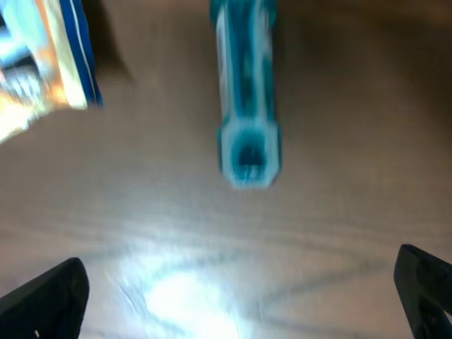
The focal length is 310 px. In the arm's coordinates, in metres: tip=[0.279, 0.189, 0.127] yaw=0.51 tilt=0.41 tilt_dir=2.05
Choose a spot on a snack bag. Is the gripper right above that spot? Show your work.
Snack bag: at (14, 65)
Spot straight below the gripper: (230, 211)
Gap right in the image: about -0.126 m
Gap up in the image: about 0.092 m
Image right, in the arm's axes = (cos(yaw), sin(yaw)) = (cos(0.51), sin(0.51)) = (0.873, 0.488)
Image up, in the arm's axes = (-sin(yaw), cos(yaw)) = (-0.488, 0.873)
Move = gap right * image right + gap up * image up = -0.126 * (0.873, 0.488) + 0.092 * (-0.488, 0.873) = (-0.155, 0.019) m
New position = tip + move = (0.279, 0.189) + (-0.155, 0.019) = (0.124, 0.208) m
Length of the move = sqrt((-0.155)^2 + 0.019^2) = 0.156 m
Lined up (within 0.02 m)? 0.156 >= 0.02, so no
